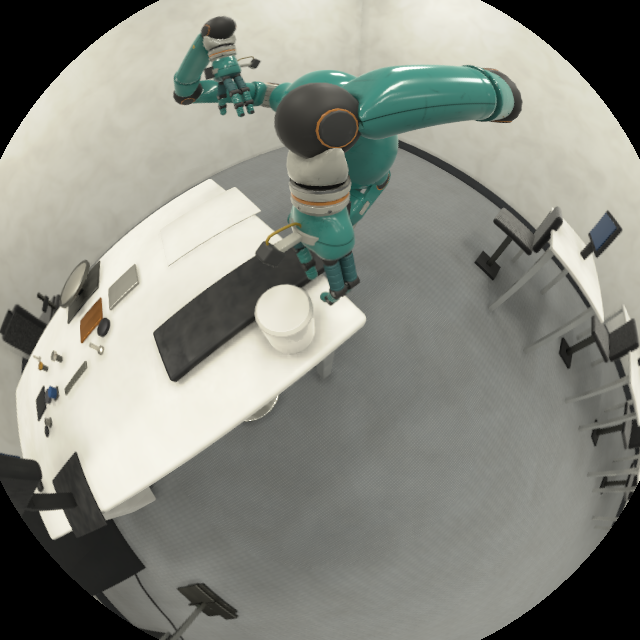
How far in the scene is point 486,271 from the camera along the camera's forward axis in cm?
135.3

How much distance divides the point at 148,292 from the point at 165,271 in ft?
0.237

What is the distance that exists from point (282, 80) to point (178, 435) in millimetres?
3441

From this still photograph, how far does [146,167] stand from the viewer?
55.20 inches

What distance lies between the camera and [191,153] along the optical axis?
5.491ft

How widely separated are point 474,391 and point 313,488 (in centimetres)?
104.1

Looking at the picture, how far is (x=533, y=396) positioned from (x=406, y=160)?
3045mm

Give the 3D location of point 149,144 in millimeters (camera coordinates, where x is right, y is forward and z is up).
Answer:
(-1821, 1222, 1874)

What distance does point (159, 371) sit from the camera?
349mm

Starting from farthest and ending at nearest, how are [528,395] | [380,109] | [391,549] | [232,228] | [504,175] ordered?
[504,175]
[528,395]
[391,549]
[232,228]
[380,109]

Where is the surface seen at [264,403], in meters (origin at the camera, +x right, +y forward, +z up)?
(-0.094, 0.340, -0.142)

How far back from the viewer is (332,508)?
77.5cm

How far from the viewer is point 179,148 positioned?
1.520 meters

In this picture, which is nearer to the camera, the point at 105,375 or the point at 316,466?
the point at 105,375

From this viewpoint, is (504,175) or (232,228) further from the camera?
(504,175)

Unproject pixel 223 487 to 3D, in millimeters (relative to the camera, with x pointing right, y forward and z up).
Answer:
(-503, 807, -873)

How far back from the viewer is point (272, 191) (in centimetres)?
180.4

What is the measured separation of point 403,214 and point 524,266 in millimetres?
1412

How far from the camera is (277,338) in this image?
0.975 ft

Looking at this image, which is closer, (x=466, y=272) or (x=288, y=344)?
(x=288, y=344)

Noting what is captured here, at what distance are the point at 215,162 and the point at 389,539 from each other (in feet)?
12.432

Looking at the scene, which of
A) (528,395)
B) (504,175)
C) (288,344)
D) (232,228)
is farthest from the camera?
(504,175)

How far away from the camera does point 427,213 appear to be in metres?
1.665
